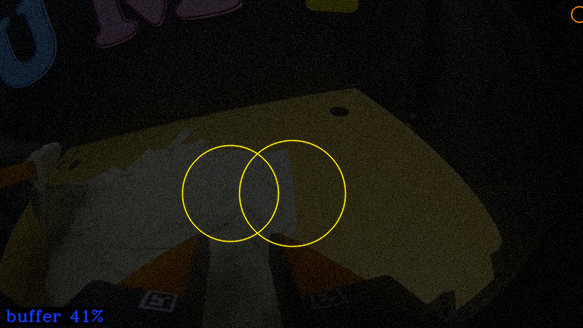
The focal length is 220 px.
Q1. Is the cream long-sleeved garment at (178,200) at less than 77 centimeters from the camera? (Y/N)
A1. Y

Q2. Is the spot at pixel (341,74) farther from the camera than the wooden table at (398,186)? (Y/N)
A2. Y

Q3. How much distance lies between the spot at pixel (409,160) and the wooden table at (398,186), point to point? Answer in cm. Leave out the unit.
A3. 9.6

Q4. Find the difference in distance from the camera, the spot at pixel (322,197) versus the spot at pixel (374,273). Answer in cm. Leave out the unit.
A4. 12.3

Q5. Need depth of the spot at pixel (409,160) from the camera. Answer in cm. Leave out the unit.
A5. 43.7

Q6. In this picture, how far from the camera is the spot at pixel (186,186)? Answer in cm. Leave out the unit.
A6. 40.3

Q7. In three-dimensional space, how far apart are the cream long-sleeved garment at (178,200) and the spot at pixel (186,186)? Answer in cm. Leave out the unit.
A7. 4.3

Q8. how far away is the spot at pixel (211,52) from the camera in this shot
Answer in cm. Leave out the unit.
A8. 45.6

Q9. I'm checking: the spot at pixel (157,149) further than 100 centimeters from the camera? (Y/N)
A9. N

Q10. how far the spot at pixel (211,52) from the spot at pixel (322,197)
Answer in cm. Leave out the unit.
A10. 45.9

